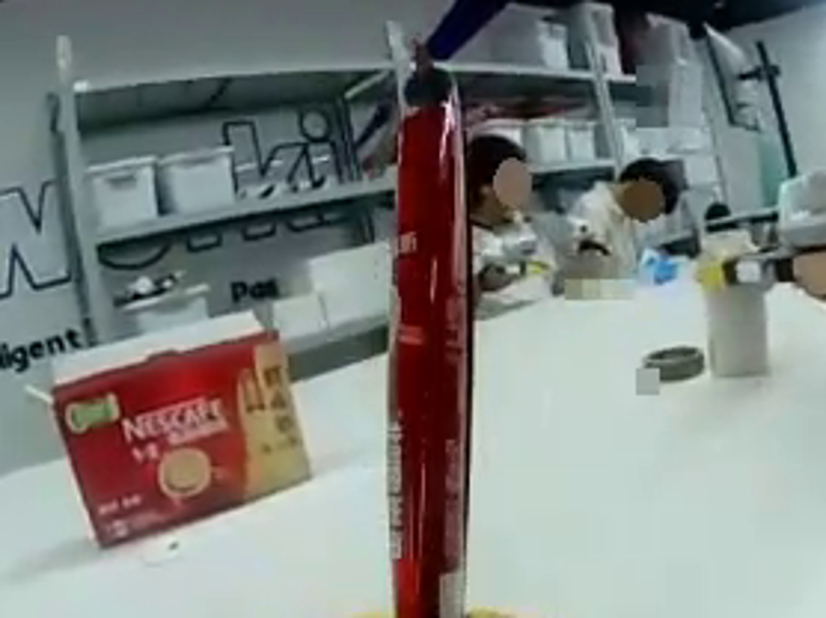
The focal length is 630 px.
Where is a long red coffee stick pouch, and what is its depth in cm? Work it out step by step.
Pixel: (432, 215)
Edge pixels: (390, 429), (467, 429)
Span in pixels = 467 - 390 = 77 px
Physical span ≈ 1.3 cm
Distance from the camera = focal length × physical span / span in pixels = 630 × 1.3 / 77 = 10.6 cm
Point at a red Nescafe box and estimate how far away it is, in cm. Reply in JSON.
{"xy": [176, 438], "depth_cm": 57.3}
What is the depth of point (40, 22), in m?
2.206
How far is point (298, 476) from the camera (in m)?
0.639
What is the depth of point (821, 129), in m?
4.669
